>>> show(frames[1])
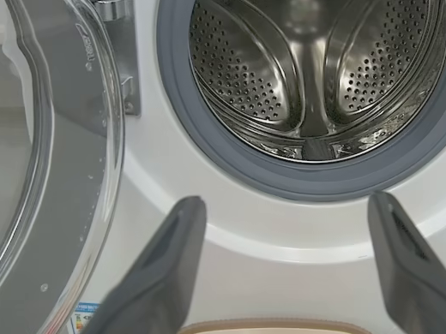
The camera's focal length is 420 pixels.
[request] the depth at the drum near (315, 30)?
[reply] The depth is 674 millimetres.
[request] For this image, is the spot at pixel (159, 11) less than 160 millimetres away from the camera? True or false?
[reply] False
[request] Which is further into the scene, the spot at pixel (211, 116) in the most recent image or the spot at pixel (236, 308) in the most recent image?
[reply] The spot at pixel (236, 308) in the most recent image, I'd say.
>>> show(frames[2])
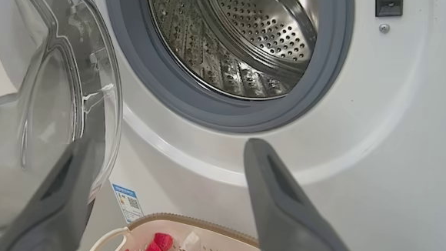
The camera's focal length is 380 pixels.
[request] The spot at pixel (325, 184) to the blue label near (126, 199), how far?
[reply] About 396 millimetres apart.
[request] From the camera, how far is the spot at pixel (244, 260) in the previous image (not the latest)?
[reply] Maybe 500 millimetres.
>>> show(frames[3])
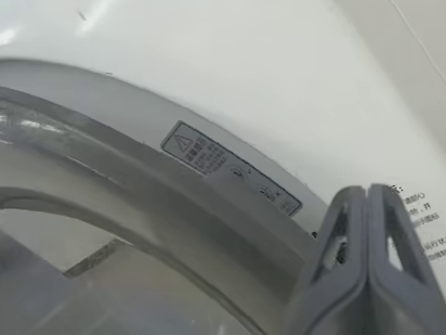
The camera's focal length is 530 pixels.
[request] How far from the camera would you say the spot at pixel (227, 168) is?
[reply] The depth is 234 millimetres.
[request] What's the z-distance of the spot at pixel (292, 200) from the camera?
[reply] That's 235 millimetres.
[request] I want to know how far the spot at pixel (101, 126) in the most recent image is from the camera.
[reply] It's 224 millimetres away.
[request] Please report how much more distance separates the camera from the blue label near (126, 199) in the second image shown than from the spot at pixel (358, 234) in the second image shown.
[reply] 238 millimetres more distance.
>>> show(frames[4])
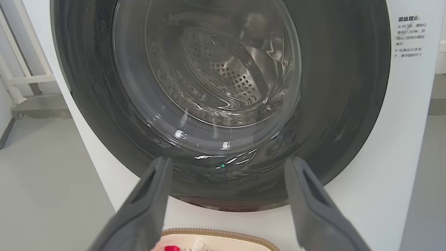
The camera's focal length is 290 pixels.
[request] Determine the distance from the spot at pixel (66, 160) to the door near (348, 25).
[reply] 1179 millimetres or so.
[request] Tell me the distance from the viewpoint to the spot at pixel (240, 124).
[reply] 465 millimetres from the camera.
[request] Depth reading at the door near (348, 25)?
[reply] Close to 285 millimetres.
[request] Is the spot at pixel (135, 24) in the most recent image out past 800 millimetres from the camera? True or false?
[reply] False
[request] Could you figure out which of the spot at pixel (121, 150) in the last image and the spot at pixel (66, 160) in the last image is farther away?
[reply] The spot at pixel (66, 160) in the last image, by depth.
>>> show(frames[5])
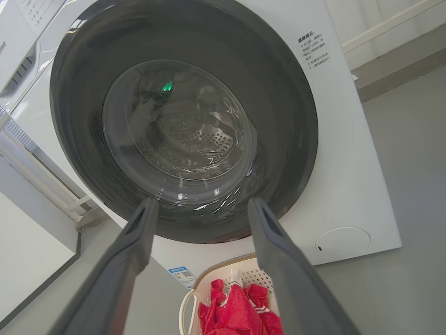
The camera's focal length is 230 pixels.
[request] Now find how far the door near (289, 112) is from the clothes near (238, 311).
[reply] 380 millimetres
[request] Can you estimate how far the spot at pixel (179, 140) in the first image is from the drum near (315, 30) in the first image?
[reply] Estimated: 365 millimetres.
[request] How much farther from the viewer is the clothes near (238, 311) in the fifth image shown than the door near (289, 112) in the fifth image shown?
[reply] 124 millimetres behind.
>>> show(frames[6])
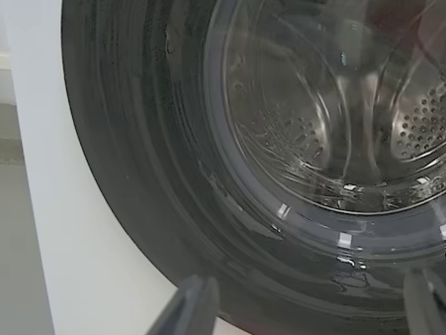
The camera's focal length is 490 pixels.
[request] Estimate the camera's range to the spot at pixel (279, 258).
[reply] I'd estimate 421 millimetres.
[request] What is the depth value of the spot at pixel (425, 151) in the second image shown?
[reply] The spot at pixel (425, 151) in the second image shown sits about 384 millimetres away.
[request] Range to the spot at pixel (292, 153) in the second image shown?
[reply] Roughly 485 millimetres.
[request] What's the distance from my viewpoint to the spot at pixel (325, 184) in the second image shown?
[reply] The depth is 463 millimetres.
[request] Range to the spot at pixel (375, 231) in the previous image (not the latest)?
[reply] That's 472 millimetres.
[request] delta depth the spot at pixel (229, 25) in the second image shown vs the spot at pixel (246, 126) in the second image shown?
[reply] Close to 263 millimetres.
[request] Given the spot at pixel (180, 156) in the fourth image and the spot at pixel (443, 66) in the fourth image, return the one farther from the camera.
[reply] It's the spot at pixel (443, 66) in the fourth image.
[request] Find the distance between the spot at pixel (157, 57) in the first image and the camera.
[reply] It's about 393 millimetres away.
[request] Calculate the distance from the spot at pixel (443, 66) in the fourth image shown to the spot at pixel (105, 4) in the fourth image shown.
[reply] About 1182 millimetres, straight-line.
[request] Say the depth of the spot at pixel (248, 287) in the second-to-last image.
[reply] Its depth is about 528 millimetres.
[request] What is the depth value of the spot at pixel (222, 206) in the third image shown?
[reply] I'd estimate 203 millimetres.
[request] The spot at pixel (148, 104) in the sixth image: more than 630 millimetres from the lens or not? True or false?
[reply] False
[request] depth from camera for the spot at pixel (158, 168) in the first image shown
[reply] It's about 455 millimetres away.
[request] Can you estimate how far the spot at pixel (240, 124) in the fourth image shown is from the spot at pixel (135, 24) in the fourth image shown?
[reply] It's about 222 millimetres.
